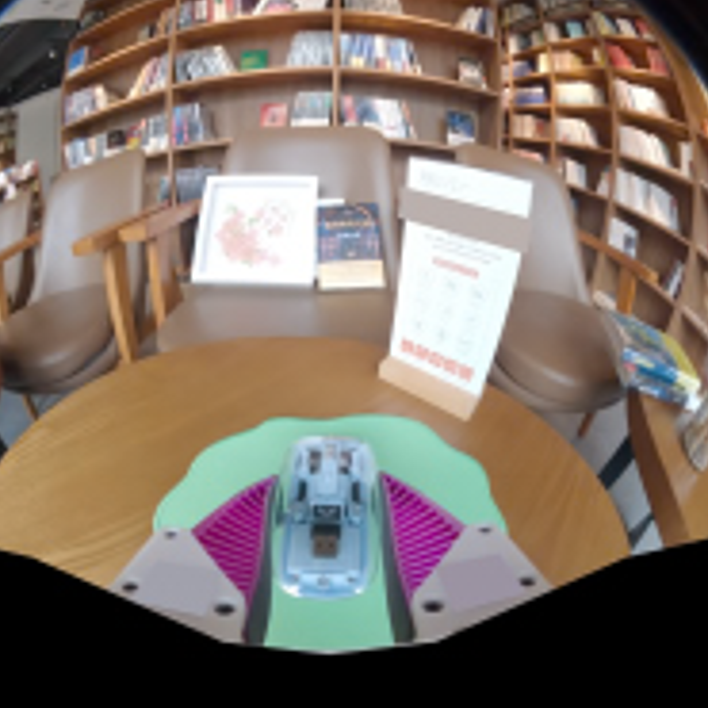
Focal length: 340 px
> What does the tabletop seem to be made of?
The tabletop seems to be made of wood.
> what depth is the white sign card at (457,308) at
28.5 centimeters
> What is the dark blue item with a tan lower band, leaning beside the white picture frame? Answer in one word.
Book
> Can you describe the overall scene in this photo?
A gripper with magenta ribbed fingers reaches over a table toward a clear, bluish object on a light green mat. A standing sign is also on the table, and a framed picture and a book rest on a chair behind it. Tall shelves full of books fill the background.
